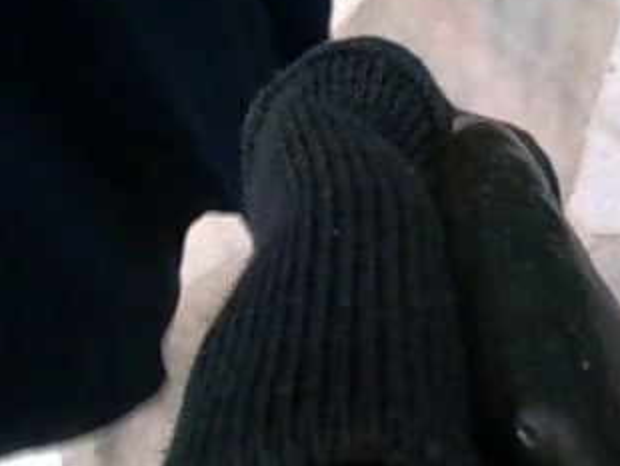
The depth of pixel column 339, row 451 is 8.4 centimetres.
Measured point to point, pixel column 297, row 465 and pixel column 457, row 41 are 80.9 centimetres apart.
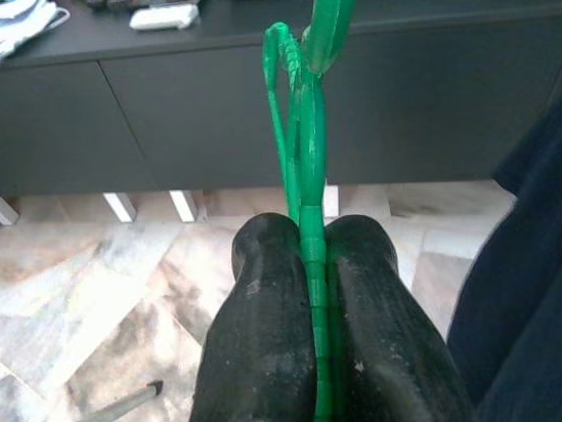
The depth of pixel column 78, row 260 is 115.4 centimetres.
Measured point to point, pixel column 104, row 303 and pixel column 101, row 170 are 34.5 centimetres apart.
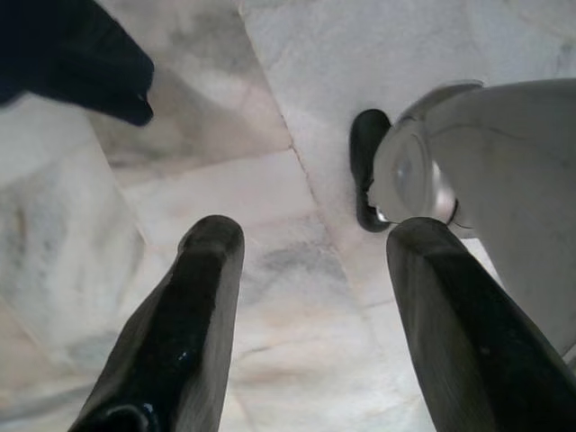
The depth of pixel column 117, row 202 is 63.6 centimetres.
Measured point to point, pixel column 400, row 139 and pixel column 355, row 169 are 27.5 centimetres apart.
